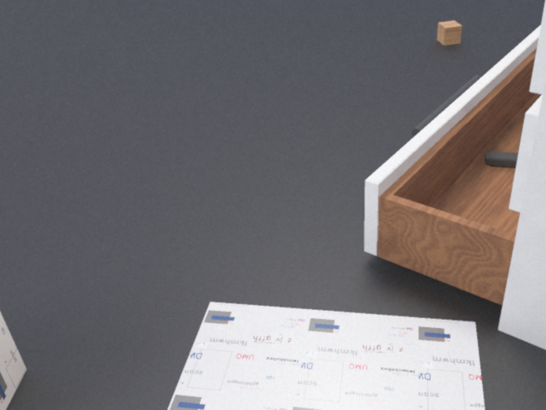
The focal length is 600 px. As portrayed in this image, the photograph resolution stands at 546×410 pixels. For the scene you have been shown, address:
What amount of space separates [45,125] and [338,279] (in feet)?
1.59

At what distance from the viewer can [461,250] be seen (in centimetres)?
45.3

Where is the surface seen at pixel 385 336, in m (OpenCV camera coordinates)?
(0.085, 0.099, 0.451)

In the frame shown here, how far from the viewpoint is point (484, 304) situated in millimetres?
469

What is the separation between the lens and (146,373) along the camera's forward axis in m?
0.44

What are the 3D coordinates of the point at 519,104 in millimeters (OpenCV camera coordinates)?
(290, -118, 699)

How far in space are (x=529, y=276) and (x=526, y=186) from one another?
7.0cm

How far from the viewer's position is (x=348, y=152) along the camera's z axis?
26.86 inches

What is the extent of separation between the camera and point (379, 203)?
48.3cm

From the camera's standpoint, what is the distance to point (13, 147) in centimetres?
75.3

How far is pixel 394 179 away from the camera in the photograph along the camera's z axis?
0.49m

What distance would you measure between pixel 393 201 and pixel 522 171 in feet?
0.36

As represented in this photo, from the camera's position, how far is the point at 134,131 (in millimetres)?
765

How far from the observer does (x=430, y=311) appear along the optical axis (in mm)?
469

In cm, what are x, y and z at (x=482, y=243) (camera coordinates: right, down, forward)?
(15.4, 2.8, 43.8)
